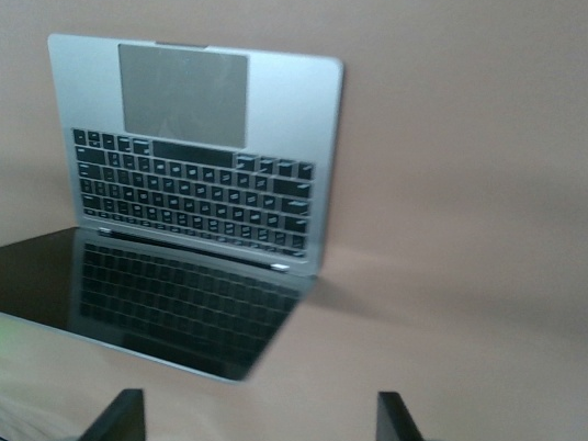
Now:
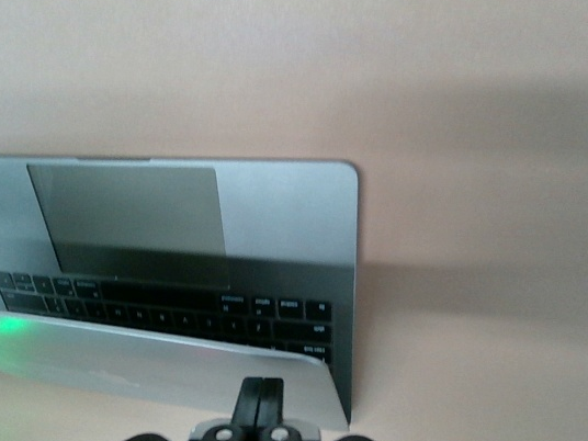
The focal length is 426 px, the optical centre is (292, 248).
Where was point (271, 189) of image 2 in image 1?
[284, 75]
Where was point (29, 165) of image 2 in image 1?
[120, 44]
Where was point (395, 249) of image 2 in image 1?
[361, 129]
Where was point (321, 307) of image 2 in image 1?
[307, 168]
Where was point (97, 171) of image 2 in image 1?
[167, 54]
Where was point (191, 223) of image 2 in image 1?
[226, 97]
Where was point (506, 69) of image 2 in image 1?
[439, 6]
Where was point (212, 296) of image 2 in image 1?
[231, 156]
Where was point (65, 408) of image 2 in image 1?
hidden
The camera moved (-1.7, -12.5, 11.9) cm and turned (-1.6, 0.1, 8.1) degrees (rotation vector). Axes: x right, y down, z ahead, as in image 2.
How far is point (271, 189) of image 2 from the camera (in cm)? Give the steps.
In image 1: (284, 75)
Lens distortion: small
With the camera's turn undone = (284, 75) rotated by (1.6, -0.1, -8.1) degrees = (258, 64)
Shift in y = 64 - 189 = -125 px
Pixels from centre = 64 - 248 = -184 px
Depth = (focal length × move down - pixels from centre × move ahead) / shift = (426 × (-12.5) - (-184) × 11.9) / (-125) = (-5325 - (-2189.6)) / (-125) = -3135.4 / (-125) = 25.1 cm
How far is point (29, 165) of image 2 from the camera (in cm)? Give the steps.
In image 1: (120, 44)
Lens distortion: small
With the camera's turn undone = (120, 44) rotated by (1.6, -0.1, -8.1) degrees = (89, 56)
Shift in y = 56 - 165 = -109 px
Pixels from centre = 56 - 248 = -192 px
Depth = (focal length × move down - pixels from centre × move ahead) / shift = (426 × (-12.5) - (-192) × 11.9) / (-109) = (-5325 - (-2284.8)) / (-109) = -3040.2 / (-109) = 27.9 cm
